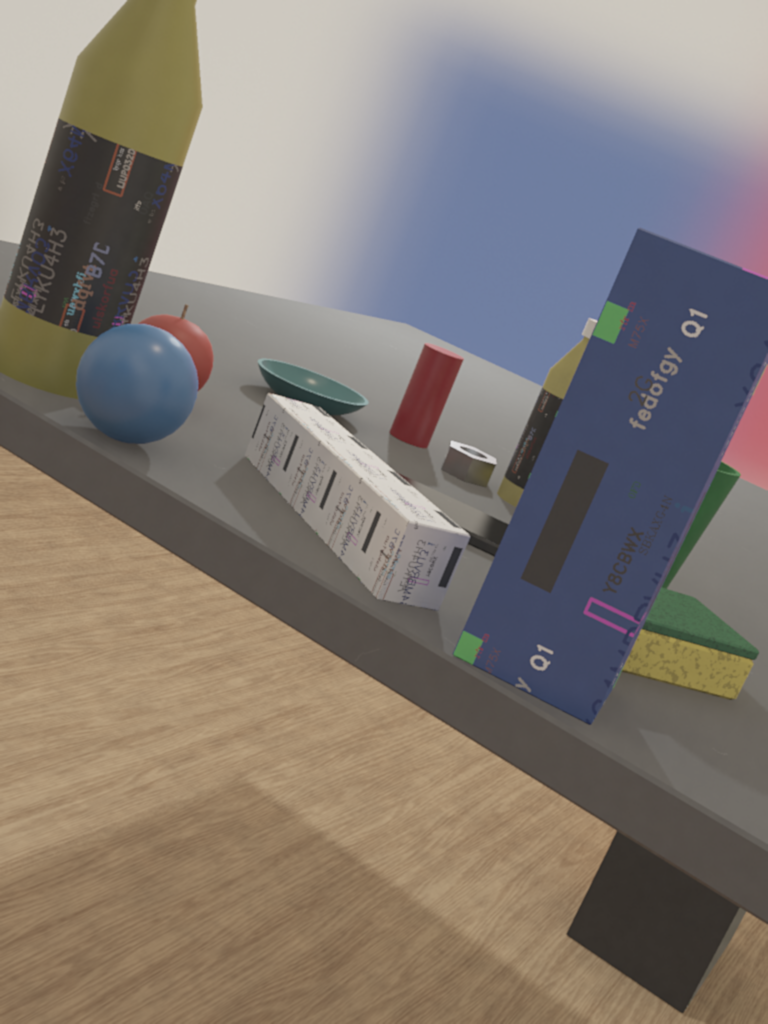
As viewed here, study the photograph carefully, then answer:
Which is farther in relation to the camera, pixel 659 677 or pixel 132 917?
pixel 132 917

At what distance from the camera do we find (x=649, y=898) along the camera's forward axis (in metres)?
2.161

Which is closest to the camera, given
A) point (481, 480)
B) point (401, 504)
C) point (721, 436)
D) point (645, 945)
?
point (721, 436)

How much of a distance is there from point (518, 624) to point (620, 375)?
120mm

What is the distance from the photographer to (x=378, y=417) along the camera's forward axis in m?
1.051

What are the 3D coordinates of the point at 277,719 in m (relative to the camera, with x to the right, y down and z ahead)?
(-0.233, 0.454, 2.630)

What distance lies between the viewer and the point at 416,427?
985mm

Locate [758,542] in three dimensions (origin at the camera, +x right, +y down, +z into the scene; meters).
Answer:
(0.375, 0.031, 1.202)

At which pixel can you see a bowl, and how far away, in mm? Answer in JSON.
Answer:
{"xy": [312, 384], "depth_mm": 1014}

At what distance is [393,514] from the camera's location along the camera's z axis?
1.936 feet

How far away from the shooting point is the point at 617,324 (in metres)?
0.512

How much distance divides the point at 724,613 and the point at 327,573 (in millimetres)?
370

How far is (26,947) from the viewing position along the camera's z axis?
1671 mm

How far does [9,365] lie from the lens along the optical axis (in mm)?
713

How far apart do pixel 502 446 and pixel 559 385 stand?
26.3 centimetres

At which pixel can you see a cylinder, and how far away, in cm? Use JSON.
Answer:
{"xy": [426, 395], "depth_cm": 97.8}

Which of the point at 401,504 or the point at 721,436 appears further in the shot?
the point at 401,504

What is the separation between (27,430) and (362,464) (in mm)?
190

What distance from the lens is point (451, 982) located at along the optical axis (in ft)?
6.466
